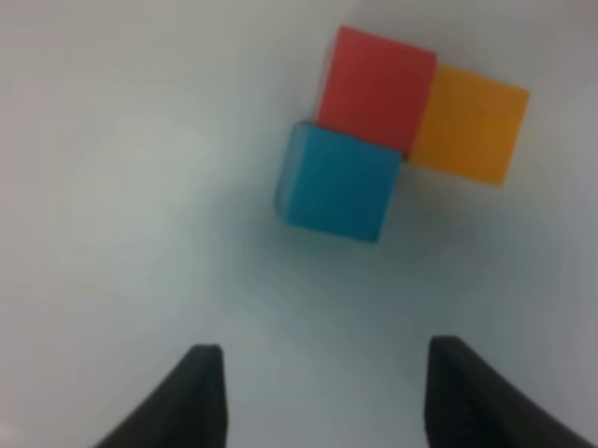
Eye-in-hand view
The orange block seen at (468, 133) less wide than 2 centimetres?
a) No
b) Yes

a)

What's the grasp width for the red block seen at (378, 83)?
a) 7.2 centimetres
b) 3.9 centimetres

b)

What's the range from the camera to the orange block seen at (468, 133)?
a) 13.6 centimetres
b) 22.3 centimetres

b)

